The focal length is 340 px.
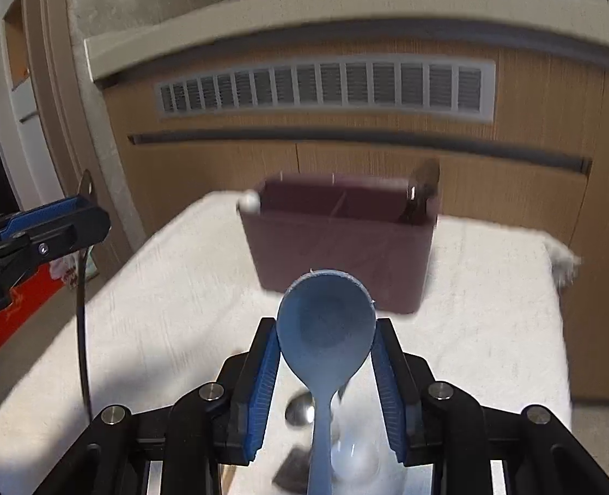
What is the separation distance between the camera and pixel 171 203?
730mm

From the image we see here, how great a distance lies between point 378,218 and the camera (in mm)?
348

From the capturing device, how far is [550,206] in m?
0.375

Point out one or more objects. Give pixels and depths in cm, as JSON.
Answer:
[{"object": "white towel", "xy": [175, 283], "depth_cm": 40.6}, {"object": "blue spoon", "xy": [325, 333], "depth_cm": 11.2}, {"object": "metal spoon", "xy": [299, 412], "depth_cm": 24.9}, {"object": "maroon utensil caddy", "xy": [341, 247], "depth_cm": 29.6}, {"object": "dark scraper", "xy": [292, 469], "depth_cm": 20.8}, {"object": "white spoon", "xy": [354, 462], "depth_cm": 20.8}]

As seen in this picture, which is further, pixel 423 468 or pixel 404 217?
pixel 404 217

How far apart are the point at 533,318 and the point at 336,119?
36.5 cm

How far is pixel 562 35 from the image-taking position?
9.80 inches

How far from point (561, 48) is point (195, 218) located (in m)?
0.589

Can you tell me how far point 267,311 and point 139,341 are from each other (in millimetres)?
149

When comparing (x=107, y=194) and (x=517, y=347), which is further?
(x=107, y=194)

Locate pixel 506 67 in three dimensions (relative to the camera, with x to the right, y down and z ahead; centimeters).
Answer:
(24.3, -22.0, 31.2)

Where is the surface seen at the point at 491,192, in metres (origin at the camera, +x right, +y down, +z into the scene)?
(0.259, -0.076, 0.411)

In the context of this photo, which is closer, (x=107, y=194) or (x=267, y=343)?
(x=267, y=343)

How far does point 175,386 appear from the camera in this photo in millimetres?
279

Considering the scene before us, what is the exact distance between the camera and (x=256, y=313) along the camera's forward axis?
0.350 meters

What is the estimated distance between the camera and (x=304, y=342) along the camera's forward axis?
0.112m

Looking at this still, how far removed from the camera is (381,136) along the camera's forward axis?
450 mm

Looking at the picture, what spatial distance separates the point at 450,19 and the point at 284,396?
44.6 cm
